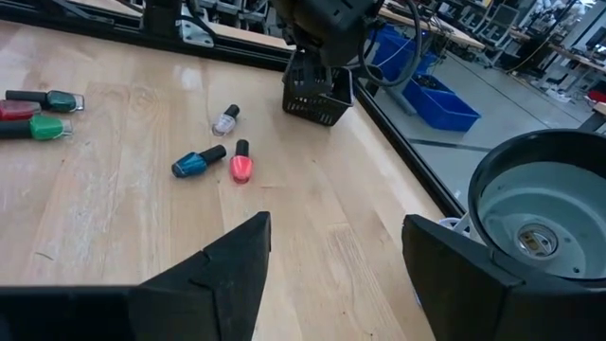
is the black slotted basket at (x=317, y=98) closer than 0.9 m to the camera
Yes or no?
Yes
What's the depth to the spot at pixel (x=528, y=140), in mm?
224 mm
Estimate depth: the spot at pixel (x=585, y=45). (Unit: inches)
160.3 in
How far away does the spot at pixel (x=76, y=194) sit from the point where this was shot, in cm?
26.1 cm
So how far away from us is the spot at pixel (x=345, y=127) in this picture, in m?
0.514 m
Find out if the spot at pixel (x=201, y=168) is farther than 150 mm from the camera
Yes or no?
Yes
